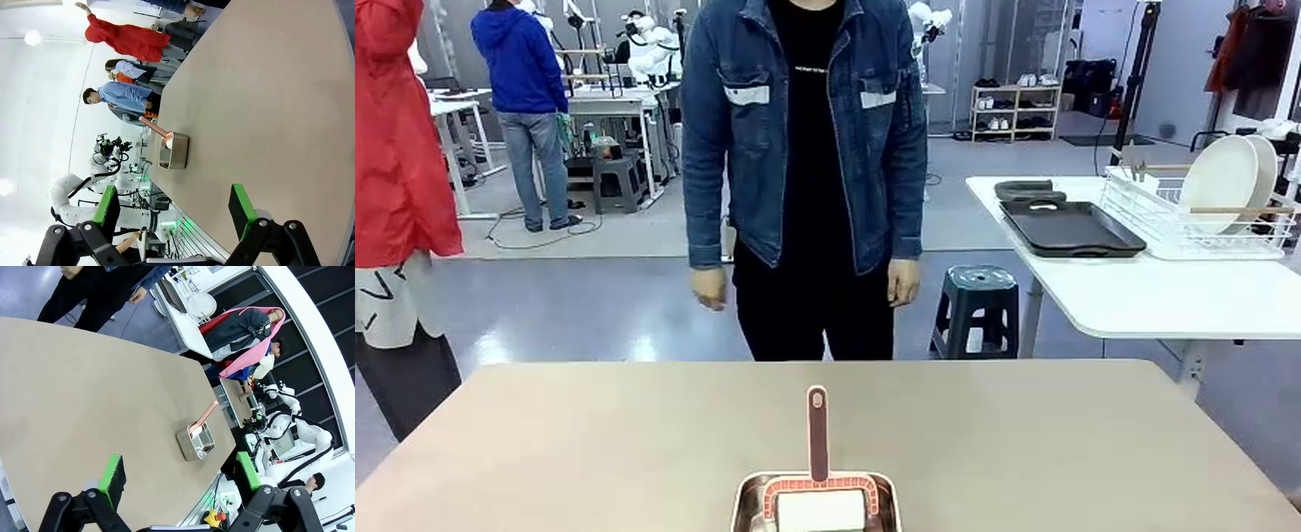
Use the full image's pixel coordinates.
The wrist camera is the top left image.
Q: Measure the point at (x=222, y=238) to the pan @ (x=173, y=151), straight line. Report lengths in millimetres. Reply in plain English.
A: Best guess: 309 mm.
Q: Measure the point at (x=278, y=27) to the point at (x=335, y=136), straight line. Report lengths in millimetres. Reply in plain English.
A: Best guess: 213 mm.
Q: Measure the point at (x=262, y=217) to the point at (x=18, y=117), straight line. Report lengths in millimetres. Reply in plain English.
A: Best guess: 5597 mm.
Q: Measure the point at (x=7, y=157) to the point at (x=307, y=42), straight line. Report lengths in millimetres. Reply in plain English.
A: Best guess: 5796 mm.
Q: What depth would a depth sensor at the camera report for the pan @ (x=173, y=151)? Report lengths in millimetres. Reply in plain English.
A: The pan @ (x=173, y=151) sits about 599 mm away.
